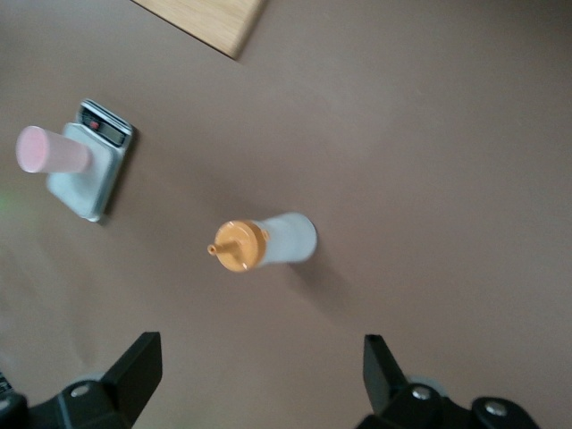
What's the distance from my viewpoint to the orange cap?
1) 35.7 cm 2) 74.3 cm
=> 1) 35.7 cm
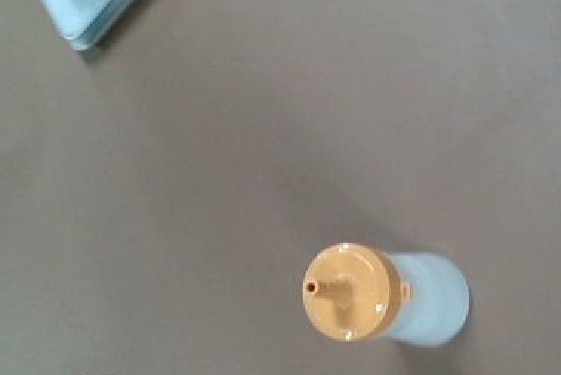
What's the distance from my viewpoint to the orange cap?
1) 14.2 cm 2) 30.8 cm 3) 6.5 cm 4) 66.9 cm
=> 2) 30.8 cm
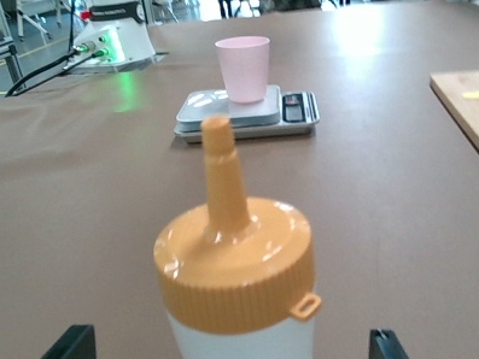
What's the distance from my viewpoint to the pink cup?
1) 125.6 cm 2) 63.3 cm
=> 2) 63.3 cm
